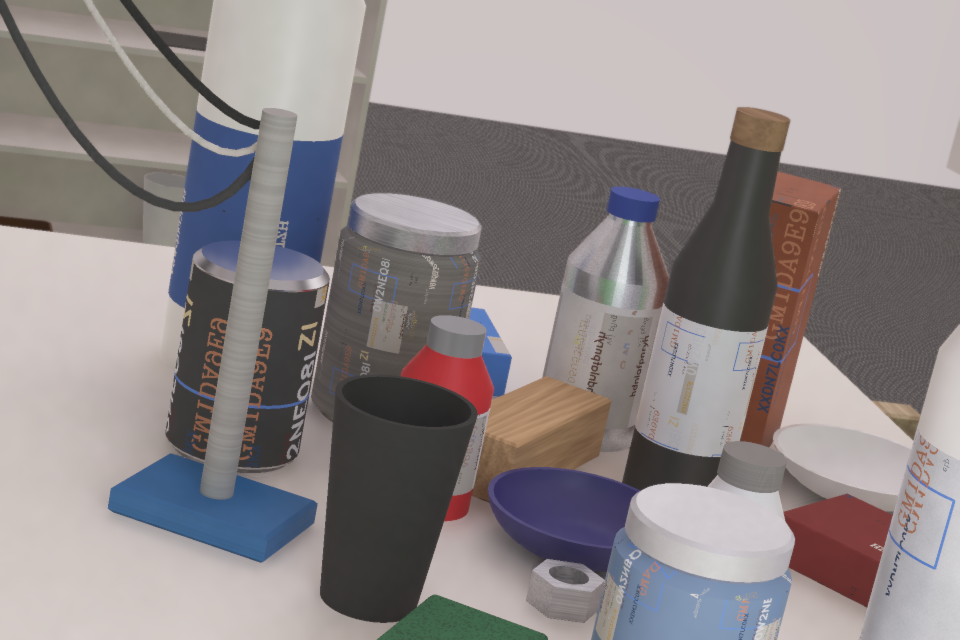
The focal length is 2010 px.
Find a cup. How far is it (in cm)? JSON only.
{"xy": [389, 491], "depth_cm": 91.3}
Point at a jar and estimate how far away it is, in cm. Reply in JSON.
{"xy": [696, 568], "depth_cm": 81.6}
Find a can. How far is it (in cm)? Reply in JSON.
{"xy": [274, 359], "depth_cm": 105.8}
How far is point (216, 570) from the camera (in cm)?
96.0
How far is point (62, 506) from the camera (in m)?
0.99
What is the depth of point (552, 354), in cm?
121.9
